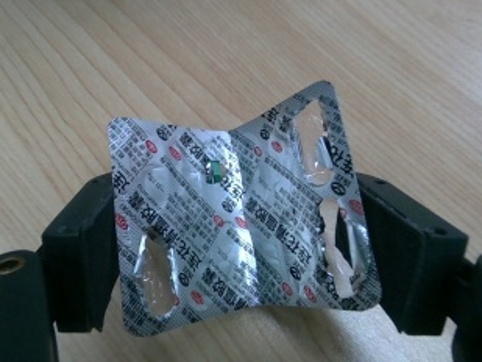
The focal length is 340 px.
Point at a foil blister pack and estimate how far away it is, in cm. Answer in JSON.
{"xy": [233, 195], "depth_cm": 9.0}
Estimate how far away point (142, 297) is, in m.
0.074
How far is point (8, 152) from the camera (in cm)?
14.0
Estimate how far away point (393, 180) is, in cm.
12.4
